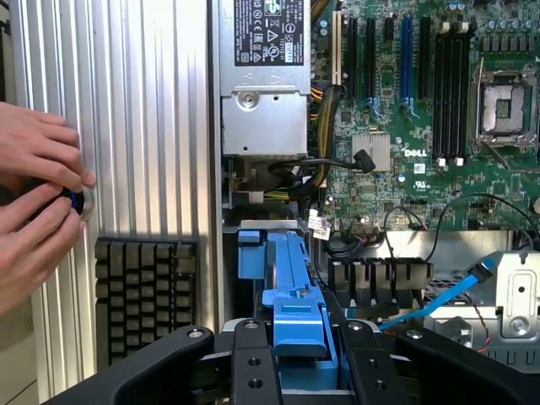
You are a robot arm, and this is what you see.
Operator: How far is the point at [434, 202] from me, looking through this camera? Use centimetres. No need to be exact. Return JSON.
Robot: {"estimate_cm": 40}
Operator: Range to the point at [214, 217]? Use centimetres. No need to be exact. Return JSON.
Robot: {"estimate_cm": 25}
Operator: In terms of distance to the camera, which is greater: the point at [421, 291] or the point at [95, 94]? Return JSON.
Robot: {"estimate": "point at [95, 94]"}
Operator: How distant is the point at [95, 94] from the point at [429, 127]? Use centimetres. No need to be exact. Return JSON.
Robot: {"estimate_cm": 41}
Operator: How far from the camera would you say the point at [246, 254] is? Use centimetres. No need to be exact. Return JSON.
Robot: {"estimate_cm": 27}
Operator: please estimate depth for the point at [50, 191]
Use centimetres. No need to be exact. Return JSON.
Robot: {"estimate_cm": 37}
